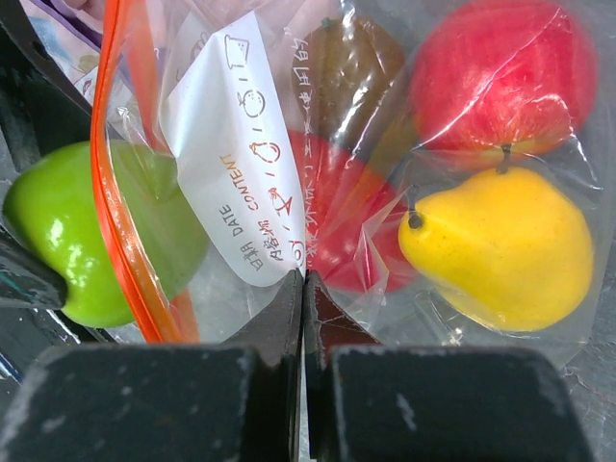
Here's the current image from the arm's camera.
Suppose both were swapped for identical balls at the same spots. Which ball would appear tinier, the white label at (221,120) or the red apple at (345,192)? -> the red apple
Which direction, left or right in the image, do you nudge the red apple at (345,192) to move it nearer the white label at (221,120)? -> left
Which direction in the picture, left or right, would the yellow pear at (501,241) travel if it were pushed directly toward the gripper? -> left
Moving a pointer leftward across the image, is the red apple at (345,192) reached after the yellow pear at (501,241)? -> yes
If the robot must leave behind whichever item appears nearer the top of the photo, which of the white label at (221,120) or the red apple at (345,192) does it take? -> the red apple
